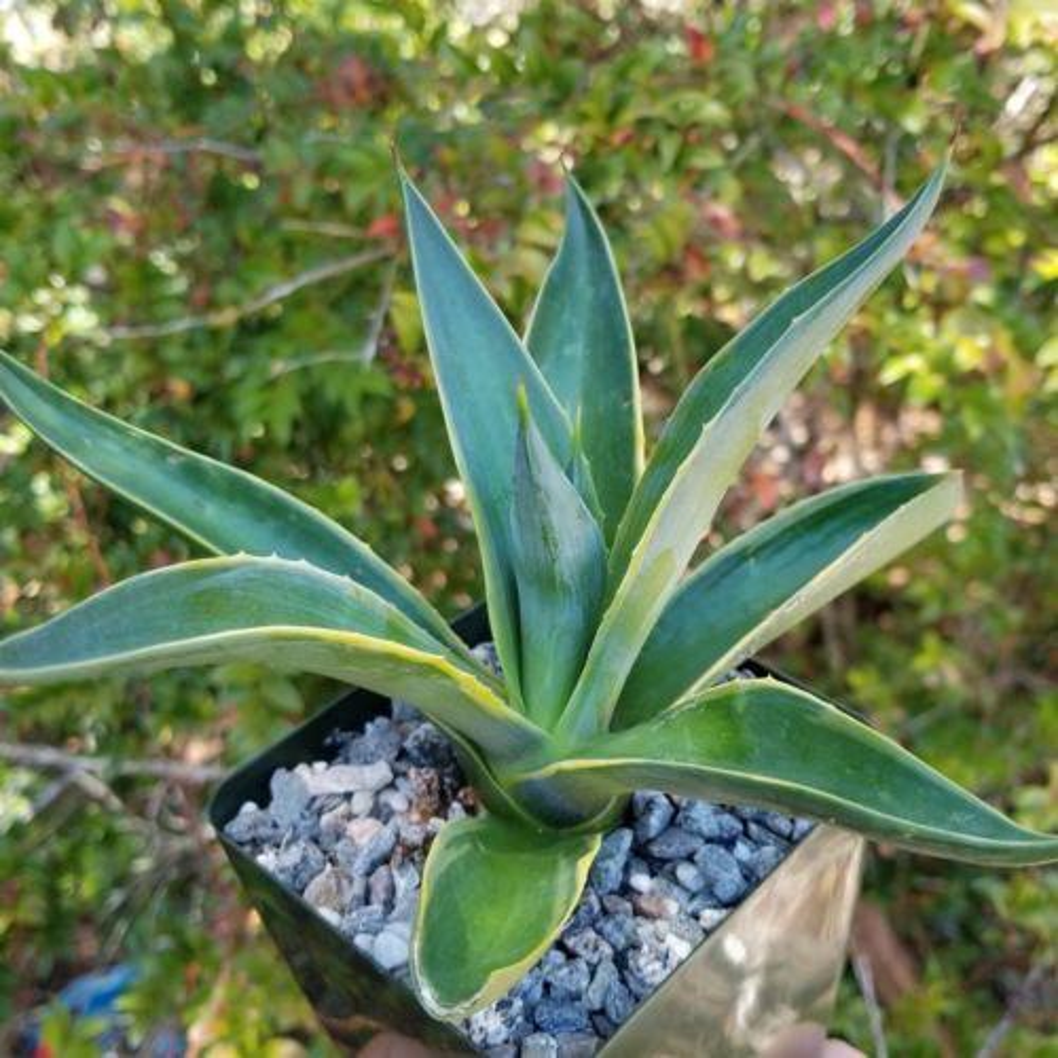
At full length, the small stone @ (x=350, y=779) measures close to 0.016 m.
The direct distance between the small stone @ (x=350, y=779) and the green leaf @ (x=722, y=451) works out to 0.098 m.
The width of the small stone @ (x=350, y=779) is 0.005 m.
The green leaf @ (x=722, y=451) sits 0.274 m from the camera.
